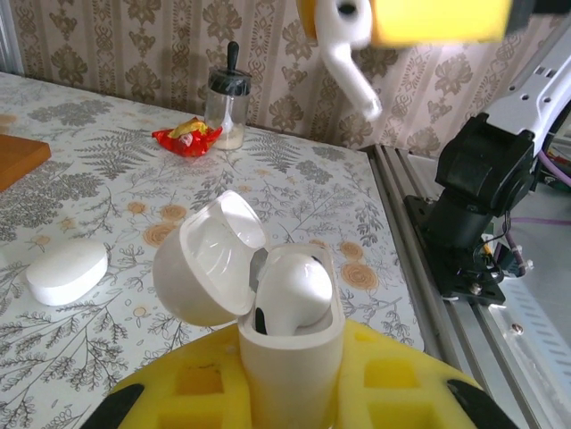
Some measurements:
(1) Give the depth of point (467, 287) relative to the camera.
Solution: 14.5 inches
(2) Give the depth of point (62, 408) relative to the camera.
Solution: 8.1 inches
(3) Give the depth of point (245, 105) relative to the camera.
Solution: 20.2 inches
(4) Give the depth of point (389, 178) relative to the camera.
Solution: 22.6 inches
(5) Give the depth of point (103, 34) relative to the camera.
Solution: 24.6 inches
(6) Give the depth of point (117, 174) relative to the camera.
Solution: 16.6 inches
